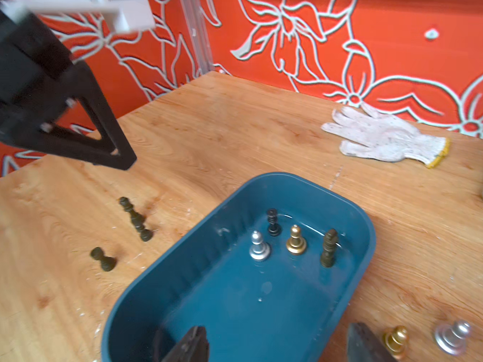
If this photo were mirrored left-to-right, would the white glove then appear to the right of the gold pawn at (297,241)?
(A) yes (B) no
B
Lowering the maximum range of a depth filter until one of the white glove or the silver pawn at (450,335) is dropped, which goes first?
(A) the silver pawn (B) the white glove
B
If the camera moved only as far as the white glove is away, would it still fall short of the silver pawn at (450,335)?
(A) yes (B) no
B
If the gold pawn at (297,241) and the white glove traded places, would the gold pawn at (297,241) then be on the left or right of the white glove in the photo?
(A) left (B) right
B
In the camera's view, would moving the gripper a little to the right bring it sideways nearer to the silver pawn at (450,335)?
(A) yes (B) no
A
